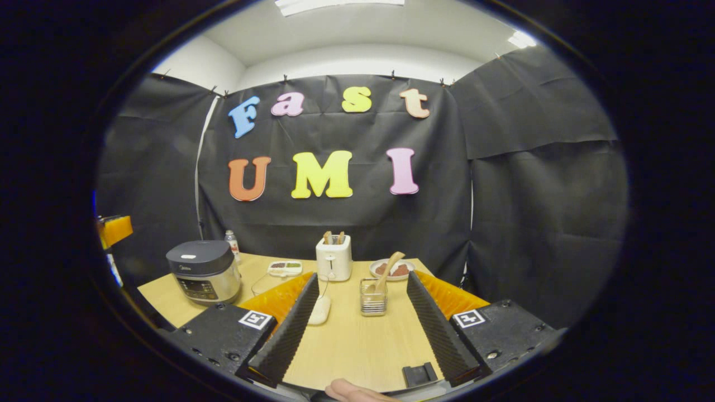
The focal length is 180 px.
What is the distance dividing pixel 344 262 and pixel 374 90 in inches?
49.98

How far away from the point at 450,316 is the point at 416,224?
985 mm

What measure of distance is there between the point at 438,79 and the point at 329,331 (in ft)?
6.381

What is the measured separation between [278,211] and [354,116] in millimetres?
837

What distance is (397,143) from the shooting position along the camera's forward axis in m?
1.037

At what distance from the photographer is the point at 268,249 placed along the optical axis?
957 mm

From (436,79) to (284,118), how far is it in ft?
4.318

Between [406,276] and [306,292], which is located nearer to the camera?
[306,292]

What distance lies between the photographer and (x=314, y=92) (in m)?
1.016

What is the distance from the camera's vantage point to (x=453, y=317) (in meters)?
0.064

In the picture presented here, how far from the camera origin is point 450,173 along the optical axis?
1006 mm

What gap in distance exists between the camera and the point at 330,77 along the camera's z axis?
102.1 centimetres

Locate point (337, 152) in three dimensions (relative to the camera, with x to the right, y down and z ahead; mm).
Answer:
(-132, -361, 1038)

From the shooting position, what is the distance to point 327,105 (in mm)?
1026

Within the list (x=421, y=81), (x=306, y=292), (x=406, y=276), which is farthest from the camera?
(x=421, y=81)

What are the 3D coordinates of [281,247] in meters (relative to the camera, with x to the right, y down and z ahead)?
(-0.467, 0.290, 0.967)

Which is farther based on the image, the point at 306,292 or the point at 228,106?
the point at 228,106

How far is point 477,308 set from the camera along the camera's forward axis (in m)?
0.066

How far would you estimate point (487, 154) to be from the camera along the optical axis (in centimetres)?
83.0

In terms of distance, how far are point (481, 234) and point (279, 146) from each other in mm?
1413

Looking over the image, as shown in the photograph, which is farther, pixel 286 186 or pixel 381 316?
pixel 286 186

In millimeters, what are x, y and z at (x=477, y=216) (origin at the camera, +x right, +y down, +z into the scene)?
(743, 81, 938)

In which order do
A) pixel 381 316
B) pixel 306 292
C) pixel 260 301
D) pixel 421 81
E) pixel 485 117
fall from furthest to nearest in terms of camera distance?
1. pixel 421 81
2. pixel 485 117
3. pixel 381 316
4. pixel 306 292
5. pixel 260 301
